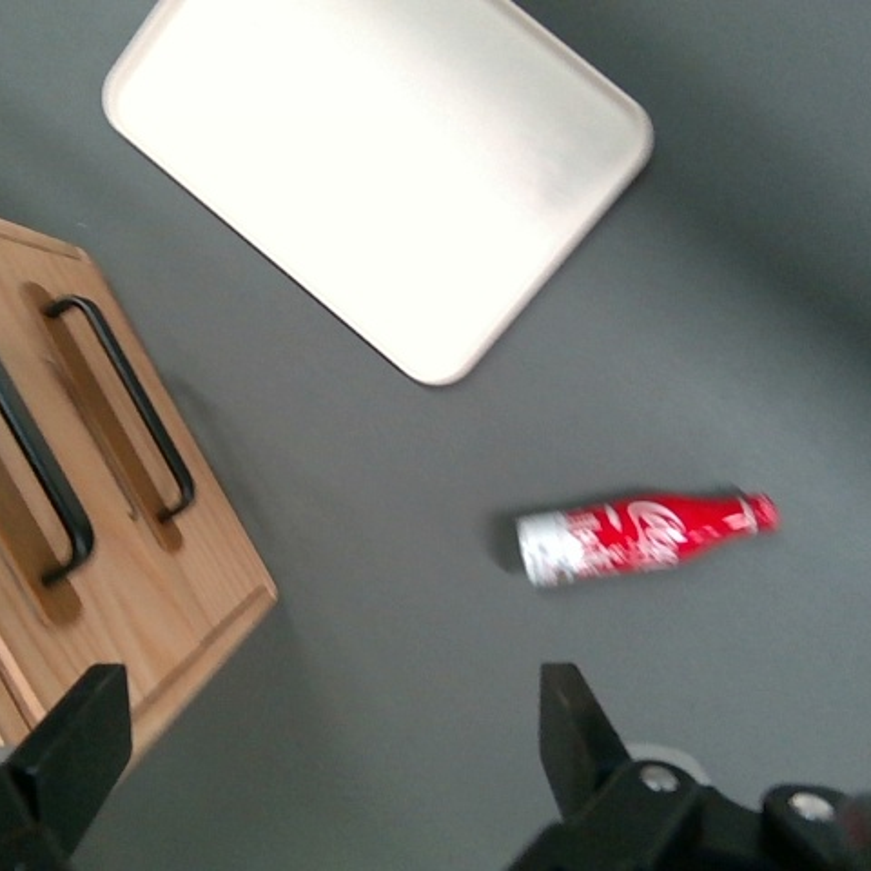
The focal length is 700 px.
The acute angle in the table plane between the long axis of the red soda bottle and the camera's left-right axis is 10 degrees.
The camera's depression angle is 85 degrees.
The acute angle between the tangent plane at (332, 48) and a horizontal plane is 0 degrees.
